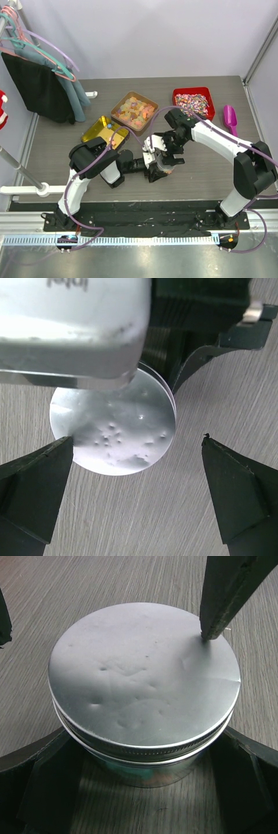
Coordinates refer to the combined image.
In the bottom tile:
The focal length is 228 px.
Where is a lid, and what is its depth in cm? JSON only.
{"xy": [142, 677], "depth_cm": 9.1}
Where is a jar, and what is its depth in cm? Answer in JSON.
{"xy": [142, 756], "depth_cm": 8.0}
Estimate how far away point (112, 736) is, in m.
0.078
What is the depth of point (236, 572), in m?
0.069
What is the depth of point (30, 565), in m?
0.274
